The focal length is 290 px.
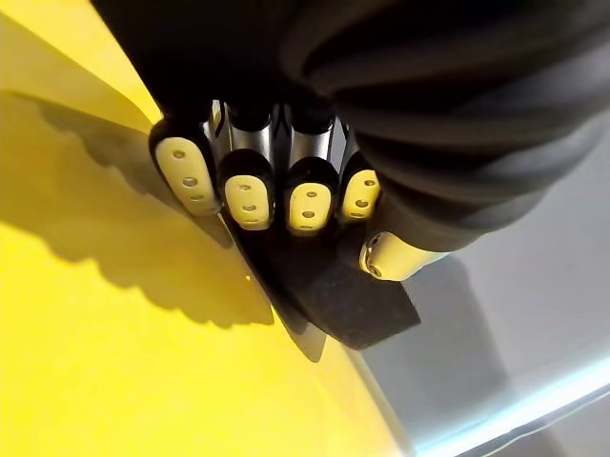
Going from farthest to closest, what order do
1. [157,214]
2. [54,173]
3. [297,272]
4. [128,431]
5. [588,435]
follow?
[588,435] > [297,272] > [157,214] > [54,173] > [128,431]

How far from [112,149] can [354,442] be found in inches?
5.81

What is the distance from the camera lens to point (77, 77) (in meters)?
0.097

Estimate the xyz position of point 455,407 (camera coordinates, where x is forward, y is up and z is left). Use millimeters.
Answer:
(721, -418, -355)

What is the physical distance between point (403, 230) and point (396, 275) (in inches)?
0.88

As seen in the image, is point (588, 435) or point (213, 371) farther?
point (588, 435)

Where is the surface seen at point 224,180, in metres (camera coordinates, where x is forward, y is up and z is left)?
(0.090, 0.018, 0.027)

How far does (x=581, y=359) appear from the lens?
2.338 feet

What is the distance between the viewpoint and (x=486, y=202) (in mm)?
60

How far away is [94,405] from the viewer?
47 millimetres

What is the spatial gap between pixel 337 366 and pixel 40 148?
155mm

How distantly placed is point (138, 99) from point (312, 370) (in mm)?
141

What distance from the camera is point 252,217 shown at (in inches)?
4.19

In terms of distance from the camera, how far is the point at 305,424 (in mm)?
103

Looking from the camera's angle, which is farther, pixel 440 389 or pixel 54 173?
pixel 440 389

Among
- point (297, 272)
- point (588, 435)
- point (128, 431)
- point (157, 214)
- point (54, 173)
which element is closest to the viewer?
point (128, 431)

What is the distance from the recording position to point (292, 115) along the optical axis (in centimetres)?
10.2

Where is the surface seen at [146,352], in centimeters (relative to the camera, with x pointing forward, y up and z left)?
(6.1, -2.4, 3.5)

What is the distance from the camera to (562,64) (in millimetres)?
40

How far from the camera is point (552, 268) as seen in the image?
71.7 cm

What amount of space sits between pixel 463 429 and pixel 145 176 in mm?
903

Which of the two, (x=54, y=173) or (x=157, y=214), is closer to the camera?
(x=54, y=173)

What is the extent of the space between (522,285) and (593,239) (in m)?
0.204
